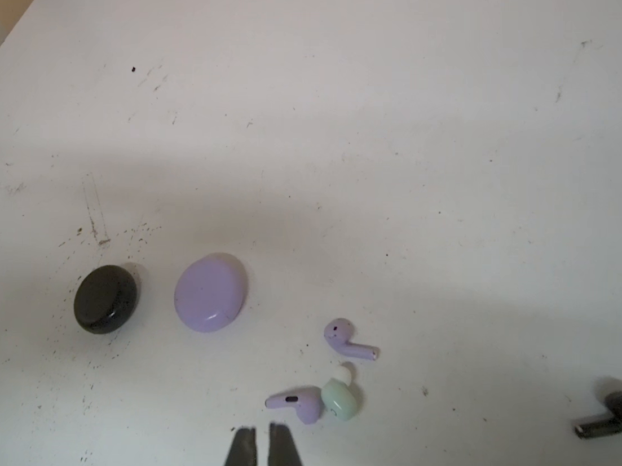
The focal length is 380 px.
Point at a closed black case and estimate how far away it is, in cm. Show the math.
Pixel: (107, 298)
Opposite edges: (84, 278), (127, 321)
Span in the image = sqrt((127 - 84)**2 + (321 - 278)**2) = 61 px
Real span ~ 4.7 cm
Distance from the camera = focal length * real span / span in the image = 380 * 4.7 / 61 = 29.3 cm
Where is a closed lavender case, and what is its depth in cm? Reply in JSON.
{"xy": [210, 293], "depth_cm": 25.6}
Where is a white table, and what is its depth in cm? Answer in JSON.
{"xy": [409, 138], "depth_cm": 28.7}
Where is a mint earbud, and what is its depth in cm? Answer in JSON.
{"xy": [339, 398], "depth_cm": 21.2}
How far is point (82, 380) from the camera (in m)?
0.278
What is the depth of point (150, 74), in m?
0.415
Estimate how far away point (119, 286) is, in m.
0.282
